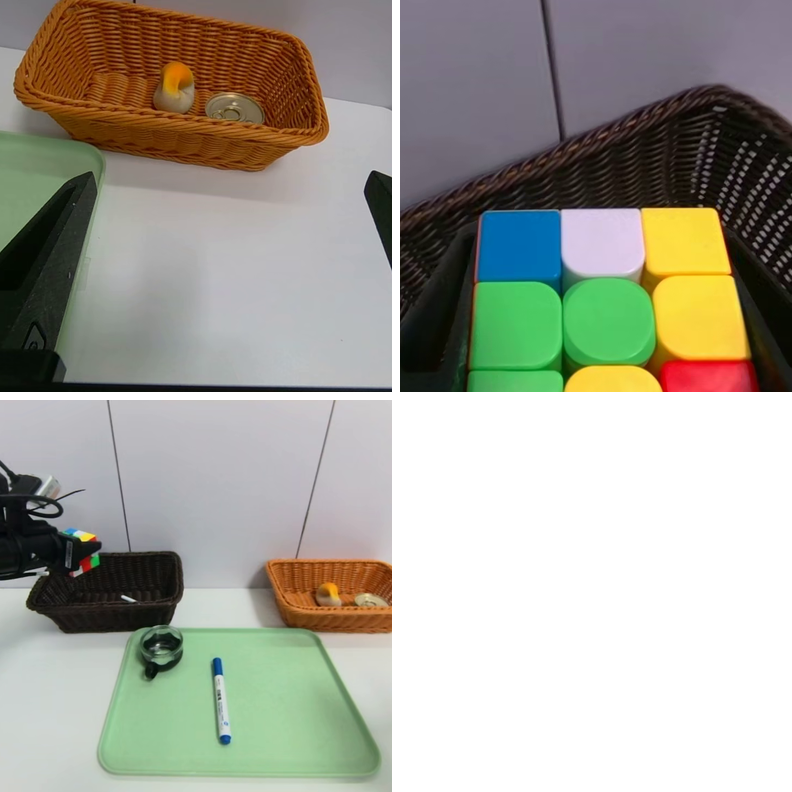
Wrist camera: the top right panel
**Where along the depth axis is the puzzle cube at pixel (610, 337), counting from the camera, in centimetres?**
8.3

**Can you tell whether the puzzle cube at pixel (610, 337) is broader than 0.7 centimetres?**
yes

